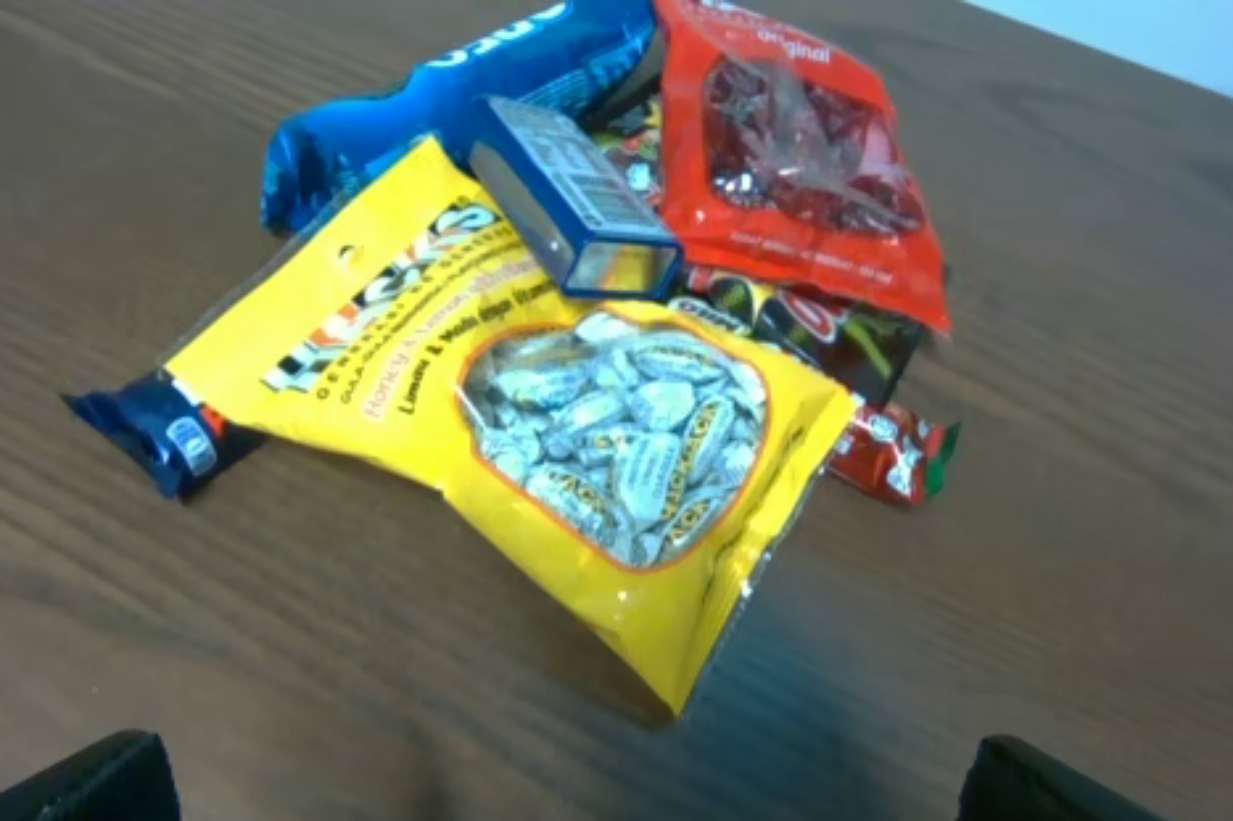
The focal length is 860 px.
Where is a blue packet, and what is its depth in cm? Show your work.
Pixel: (558, 56)
Edge pixels: (434, 59), (472, 146)
Size in the image = sqrt((472 - 434)**2 + (146 - 59)**2) = 95 px
Actual size ~ 3.1 cm
Depth = focal length * actual size / size in the image = 860 * 3.1 / 95 = 28.1 cm
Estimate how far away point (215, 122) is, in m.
0.319
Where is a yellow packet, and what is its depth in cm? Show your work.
Pixel: (616, 434)
Edge pixels: (298, 253), (765, 552)
Size in the image = sqrt((765 - 298)**2 + (552 - 253)**2) = 555 px
Actual size ~ 15.4 cm
Depth = focal length * actual size / size in the image = 860 * 15.4 / 555 = 23.9 cm
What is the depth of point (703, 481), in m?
0.221
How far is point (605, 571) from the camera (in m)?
0.208
